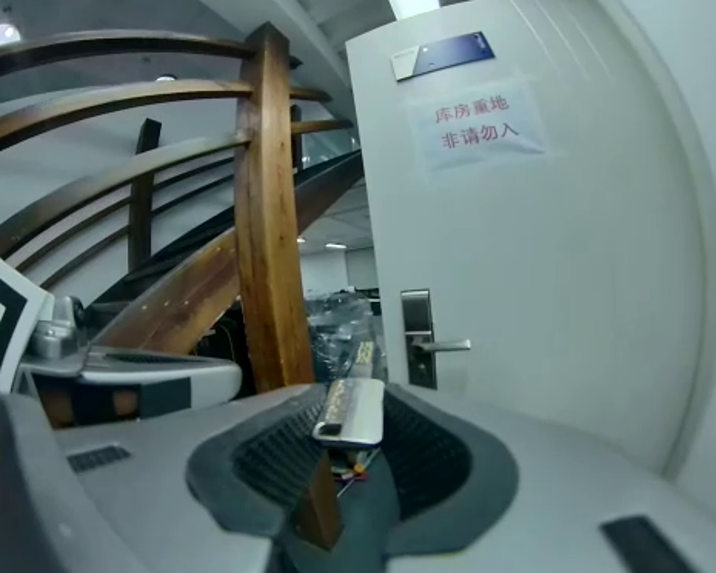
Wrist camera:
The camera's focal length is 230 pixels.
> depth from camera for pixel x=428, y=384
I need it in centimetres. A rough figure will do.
It's about 55 cm away.
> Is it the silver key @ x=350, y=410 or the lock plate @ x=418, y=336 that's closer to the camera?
Going with the silver key.
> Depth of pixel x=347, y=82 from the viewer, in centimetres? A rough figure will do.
That's 109 cm.
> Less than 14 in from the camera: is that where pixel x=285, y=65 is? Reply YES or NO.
NO
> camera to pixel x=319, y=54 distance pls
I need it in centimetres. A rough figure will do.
It's 84 cm away.
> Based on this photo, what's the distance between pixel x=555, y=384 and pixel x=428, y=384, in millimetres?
Somewhere around 302 mm.
